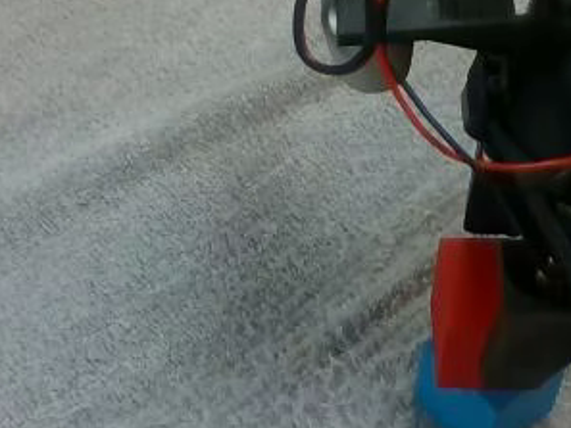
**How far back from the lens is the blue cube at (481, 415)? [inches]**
17.2 inches

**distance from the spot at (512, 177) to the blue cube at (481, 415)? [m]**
0.145 meters

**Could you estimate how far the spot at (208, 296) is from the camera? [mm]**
513 millimeters

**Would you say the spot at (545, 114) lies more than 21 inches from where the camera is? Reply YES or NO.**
NO

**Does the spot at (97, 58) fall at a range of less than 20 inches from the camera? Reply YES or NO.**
NO

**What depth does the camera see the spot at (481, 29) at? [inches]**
11.9 inches

